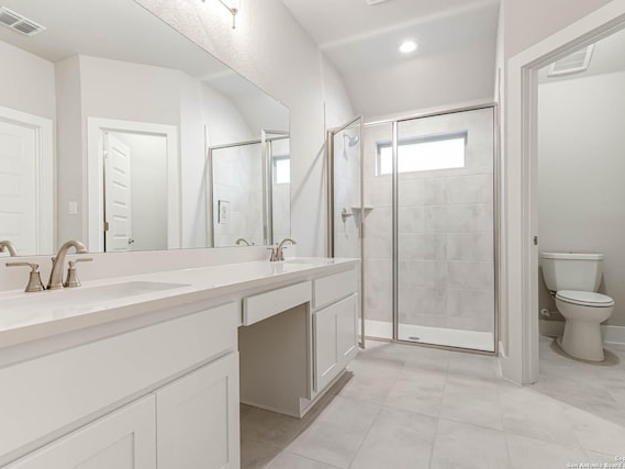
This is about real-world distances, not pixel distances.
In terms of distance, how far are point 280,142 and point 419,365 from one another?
1.84m

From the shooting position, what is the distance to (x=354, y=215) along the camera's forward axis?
307 centimetres

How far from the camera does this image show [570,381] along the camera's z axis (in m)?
2.08

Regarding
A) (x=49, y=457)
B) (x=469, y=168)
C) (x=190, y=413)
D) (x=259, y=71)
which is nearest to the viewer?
(x=49, y=457)

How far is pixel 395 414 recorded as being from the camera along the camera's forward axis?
1713mm

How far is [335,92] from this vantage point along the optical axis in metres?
3.21

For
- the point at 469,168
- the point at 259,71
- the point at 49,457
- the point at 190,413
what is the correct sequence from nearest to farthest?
the point at 49,457, the point at 190,413, the point at 259,71, the point at 469,168

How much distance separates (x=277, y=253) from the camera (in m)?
2.12

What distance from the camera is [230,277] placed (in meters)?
1.28

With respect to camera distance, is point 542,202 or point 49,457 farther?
point 542,202

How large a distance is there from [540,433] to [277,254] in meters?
1.59

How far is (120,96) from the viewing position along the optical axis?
1.29 meters

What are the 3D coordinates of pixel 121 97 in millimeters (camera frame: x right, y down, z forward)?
(-742, -533, 1298)

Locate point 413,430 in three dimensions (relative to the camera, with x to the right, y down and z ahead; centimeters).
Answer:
(47, 91, 157)

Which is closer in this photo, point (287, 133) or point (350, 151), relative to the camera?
point (287, 133)

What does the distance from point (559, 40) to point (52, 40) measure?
2332 millimetres

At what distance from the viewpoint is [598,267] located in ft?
8.76

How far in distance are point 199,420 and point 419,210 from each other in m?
2.65

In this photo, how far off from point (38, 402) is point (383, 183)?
3.05m

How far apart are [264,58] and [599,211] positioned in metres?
2.96

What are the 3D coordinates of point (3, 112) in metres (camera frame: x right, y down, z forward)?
(-0.88, -0.35, 0.95)

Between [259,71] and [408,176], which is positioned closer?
[259,71]

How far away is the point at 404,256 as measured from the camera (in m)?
3.17
